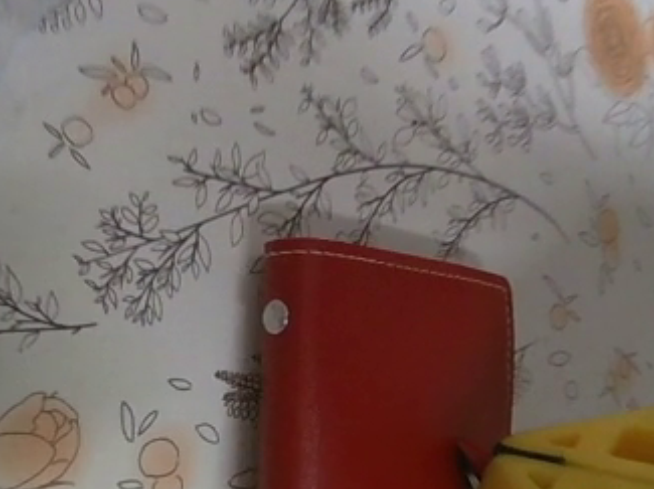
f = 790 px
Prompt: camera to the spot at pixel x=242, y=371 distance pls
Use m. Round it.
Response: About 0.16 m

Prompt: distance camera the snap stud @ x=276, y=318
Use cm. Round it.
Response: About 16 cm

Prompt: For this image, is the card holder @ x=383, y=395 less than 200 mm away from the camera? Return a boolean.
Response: True

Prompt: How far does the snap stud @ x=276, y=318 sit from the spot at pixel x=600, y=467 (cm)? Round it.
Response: About 7 cm

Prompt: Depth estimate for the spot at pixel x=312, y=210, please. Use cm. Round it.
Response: About 18 cm

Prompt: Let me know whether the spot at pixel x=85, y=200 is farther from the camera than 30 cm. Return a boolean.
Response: False

